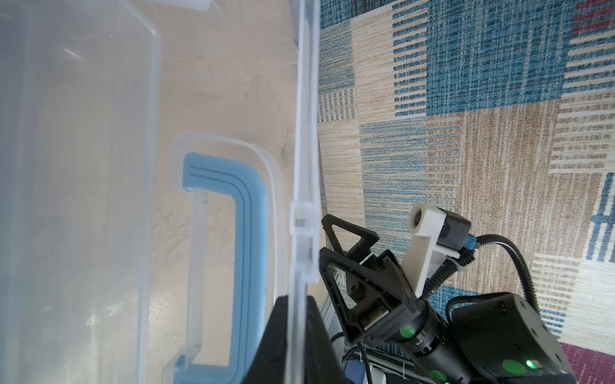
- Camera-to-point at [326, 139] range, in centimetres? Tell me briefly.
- Around 58.8 cm.
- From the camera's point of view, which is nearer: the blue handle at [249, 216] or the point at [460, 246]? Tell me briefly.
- Going with the blue handle at [249, 216].
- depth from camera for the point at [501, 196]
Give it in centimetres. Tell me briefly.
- It's about 43.6 cm away.
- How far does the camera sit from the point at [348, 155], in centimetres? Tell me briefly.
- 57.3 cm or so.
